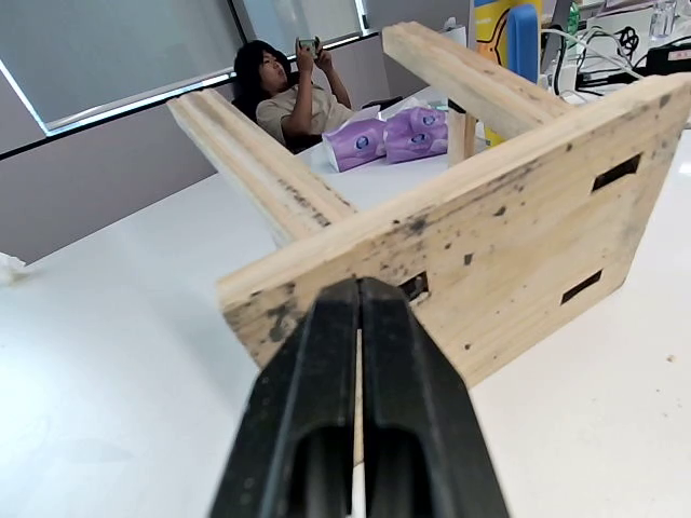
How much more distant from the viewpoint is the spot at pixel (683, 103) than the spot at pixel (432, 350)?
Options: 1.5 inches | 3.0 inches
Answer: 3.0 inches
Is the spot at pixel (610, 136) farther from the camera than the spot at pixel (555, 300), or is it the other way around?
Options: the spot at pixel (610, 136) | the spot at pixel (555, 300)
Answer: the spot at pixel (555, 300)
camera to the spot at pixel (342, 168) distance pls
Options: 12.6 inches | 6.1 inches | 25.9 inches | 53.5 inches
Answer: 25.9 inches
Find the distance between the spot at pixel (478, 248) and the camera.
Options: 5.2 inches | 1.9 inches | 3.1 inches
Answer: 5.2 inches
